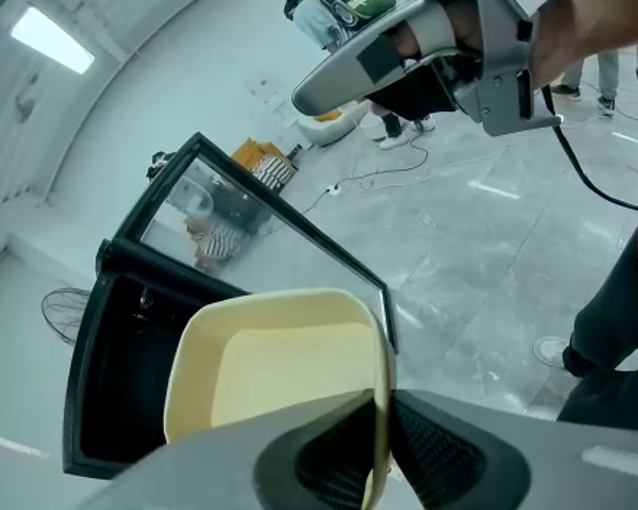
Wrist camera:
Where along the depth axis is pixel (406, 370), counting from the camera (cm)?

85.5 cm

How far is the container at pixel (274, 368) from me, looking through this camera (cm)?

14.7 cm

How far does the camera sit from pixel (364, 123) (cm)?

204.8 cm

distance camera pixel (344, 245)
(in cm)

157.5 cm

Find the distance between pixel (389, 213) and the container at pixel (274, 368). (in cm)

142.4 cm

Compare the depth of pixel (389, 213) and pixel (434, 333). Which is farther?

pixel (389, 213)

